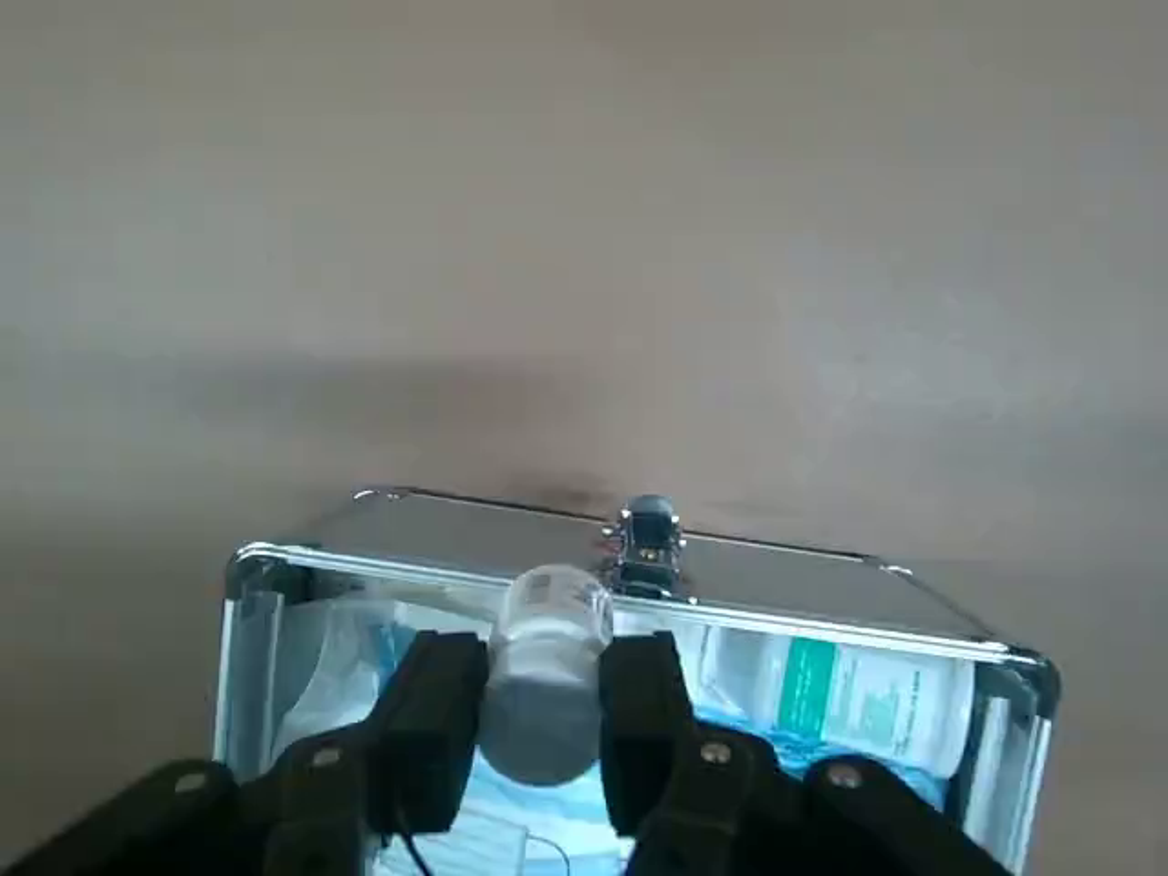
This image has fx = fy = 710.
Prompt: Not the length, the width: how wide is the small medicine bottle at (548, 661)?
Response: 20 mm

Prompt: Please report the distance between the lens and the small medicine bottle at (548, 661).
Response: 129 mm

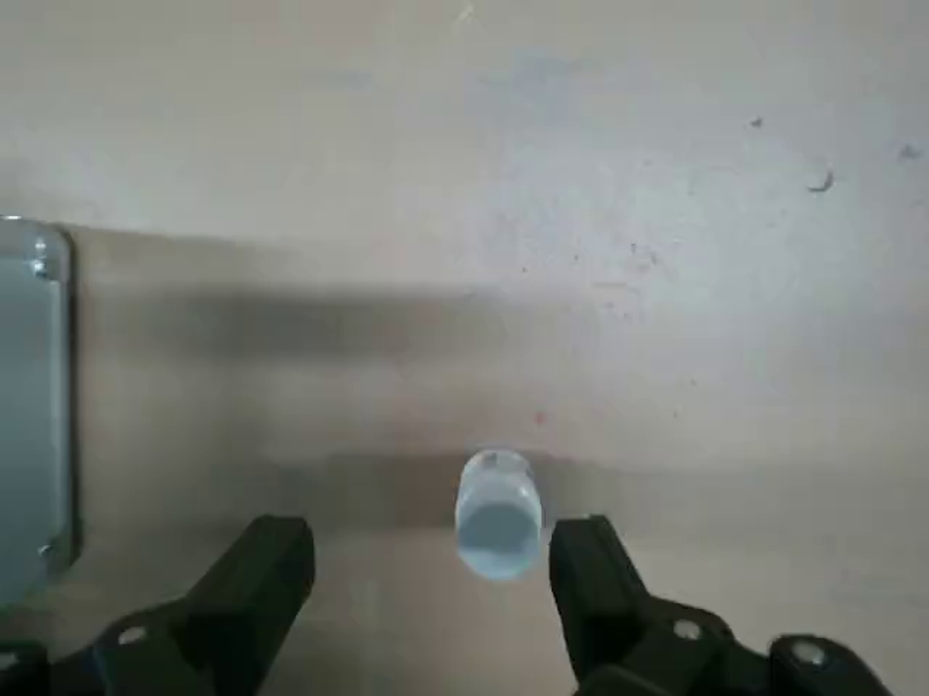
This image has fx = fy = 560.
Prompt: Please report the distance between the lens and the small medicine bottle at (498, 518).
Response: 187 mm

